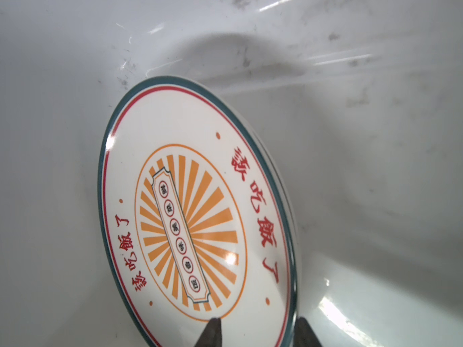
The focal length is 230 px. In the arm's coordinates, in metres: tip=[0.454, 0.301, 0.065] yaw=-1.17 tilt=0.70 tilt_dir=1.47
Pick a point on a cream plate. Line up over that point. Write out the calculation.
Cream plate: pixel (198, 237)
Going straight down, the gripper lands at: (276, 307)
Offset right in the picture ≈ -0.057 m
Offset up in the picture ≈ 0.021 m
Picture right, in the arm's axes = (cos(yaw), sin(yaw)) = (cos(-1.17), sin(-1.17)) = (0.390, -0.921)
Picture up, in the arm's axes = (-sin(yaw), cos(yaw)) = (0.921, 0.390)
Move = offset right · picture right + offset up · picture up = -0.057 · (0.390, -0.921) + 0.021 · (0.921, 0.390) = (-0.003, 0.061) m
Target = tip + move = (0.454, 0.301) + (-0.003, 0.061) = (0.451, 0.362) m
Length of the move = √((-0.003)² + 0.061²) = 0.061 m
Already lined up (within 0.02 m)? 0.061 ≥ 0.02, so no
